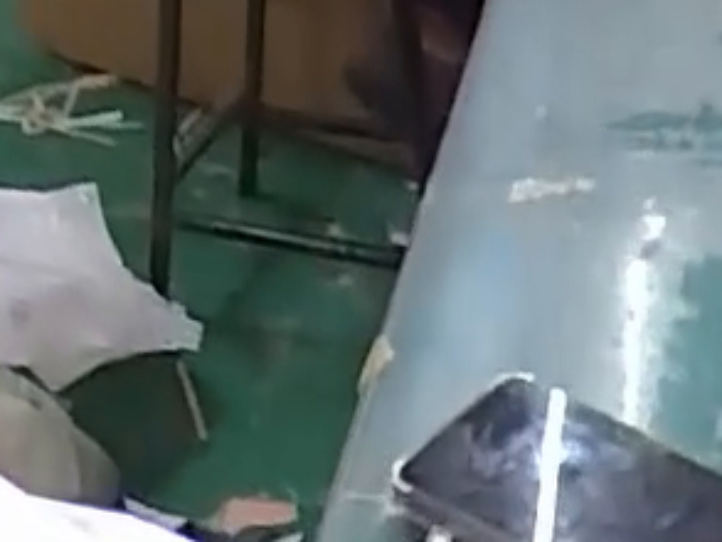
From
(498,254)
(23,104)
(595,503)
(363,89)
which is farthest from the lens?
(23,104)

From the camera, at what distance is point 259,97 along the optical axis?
221.2cm

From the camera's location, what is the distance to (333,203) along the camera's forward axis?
2.196 meters

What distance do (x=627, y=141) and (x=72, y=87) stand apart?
1950 mm

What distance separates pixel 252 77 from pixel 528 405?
1767mm

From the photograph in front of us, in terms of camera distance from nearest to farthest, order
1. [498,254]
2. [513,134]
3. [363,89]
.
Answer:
1. [498,254]
2. [513,134]
3. [363,89]

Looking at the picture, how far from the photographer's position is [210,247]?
2.009 m

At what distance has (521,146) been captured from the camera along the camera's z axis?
27.39 inches

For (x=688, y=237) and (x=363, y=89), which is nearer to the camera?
(x=688, y=237)

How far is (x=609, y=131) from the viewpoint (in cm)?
70.9

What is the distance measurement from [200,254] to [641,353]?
1.514 m

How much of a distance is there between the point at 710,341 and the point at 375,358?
13.2 cm

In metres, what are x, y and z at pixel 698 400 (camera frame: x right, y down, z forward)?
(0.125, 0.048, 0.525)

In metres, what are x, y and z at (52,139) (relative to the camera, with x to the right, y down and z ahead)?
(-0.527, -0.224, 2.531)

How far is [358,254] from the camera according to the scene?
1.854m

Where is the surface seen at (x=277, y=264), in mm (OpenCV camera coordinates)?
(-111, -7, 1948)

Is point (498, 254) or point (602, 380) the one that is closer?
point (602, 380)

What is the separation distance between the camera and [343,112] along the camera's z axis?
81.92 inches

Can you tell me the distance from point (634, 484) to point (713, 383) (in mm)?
86

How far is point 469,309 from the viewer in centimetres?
57.4

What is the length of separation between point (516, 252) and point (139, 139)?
1.808 meters

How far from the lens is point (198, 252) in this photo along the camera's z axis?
2032mm

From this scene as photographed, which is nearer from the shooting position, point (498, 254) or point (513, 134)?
point (498, 254)
